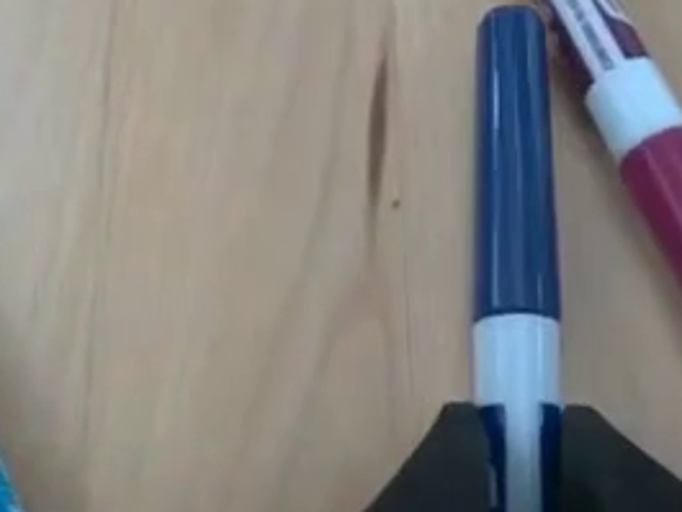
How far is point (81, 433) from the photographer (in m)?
0.111

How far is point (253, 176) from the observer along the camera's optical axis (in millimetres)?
122

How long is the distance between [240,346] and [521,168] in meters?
0.043

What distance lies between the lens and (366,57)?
0.419 feet

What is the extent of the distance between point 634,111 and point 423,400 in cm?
4.5

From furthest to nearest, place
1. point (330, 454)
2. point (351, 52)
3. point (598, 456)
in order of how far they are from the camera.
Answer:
point (351, 52), point (330, 454), point (598, 456)

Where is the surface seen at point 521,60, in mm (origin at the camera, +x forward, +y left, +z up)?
(110, -24, 25)

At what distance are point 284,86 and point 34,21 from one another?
0.041 m

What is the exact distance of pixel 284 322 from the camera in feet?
0.372

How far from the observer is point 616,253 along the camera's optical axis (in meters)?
0.111

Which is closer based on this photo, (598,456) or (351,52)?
(598,456)

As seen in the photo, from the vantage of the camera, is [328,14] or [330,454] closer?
[330,454]

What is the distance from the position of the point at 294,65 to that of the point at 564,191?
0.045 m

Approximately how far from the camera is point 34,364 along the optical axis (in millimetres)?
115

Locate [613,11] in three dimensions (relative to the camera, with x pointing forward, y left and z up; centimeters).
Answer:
(11.0, -3.6, 3.2)

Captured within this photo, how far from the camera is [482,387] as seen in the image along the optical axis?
95 mm

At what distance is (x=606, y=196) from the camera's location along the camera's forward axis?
11.4 centimetres

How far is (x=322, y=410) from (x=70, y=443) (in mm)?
33

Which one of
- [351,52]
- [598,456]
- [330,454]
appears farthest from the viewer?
[351,52]

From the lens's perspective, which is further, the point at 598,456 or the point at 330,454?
the point at 330,454

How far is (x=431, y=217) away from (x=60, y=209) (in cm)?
5.2

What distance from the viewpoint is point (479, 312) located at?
9.8 centimetres

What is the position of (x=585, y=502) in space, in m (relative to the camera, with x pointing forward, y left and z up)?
(0.081, -0.025, -0.025)
